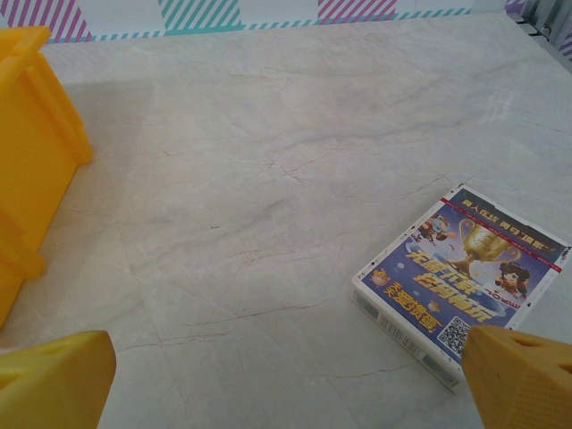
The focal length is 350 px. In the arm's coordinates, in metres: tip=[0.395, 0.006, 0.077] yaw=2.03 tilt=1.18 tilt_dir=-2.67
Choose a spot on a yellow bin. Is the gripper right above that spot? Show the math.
Yellow bin: pixel (45, 145)
Where the gripper would land: (293, 408)
Offset right in the picture: about -0.140 m
Offset up in the picture: about 0.128 m
Picture right, in the arm's axes = (cos(yaw), sin(yaw)) = (cos(2.03), sin(2.03)) = (-0.443, 0.896)
Picture up, in the arm's axes = (-sin(yaw), cos(yaw)) = (-0.896, -0.443)
Move = offset right * picture right + offset up * picture up = -0.140 * (-0.443, 0.896) + 0.128 * (-0.896, -0.443) = (-0.053, -0.182) m
New position = tip + move = (0.395, 0.006) + (-0.053, -0.182) = (0.342, -0.176) m
Length of the move = sqrt((-0.053)^2 + (-0.182)^2) = 0.190 m
Lined up (within 0.02 m)? 0.190 >= 0.02, so no
